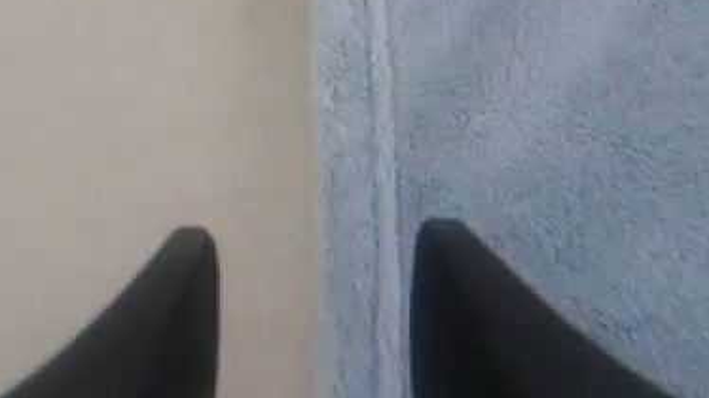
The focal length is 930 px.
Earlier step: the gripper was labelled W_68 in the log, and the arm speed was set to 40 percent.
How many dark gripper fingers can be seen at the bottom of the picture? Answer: There are two dark gripper fingers.
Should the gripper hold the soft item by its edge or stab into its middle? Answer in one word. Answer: Edge
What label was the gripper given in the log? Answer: The gripper was labelled W_68.
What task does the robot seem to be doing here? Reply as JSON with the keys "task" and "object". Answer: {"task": "handling or folding cloth", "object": "blue towel"}
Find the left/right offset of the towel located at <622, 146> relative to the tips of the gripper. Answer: right: 0.077 m
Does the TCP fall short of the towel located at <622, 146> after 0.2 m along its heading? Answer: nope
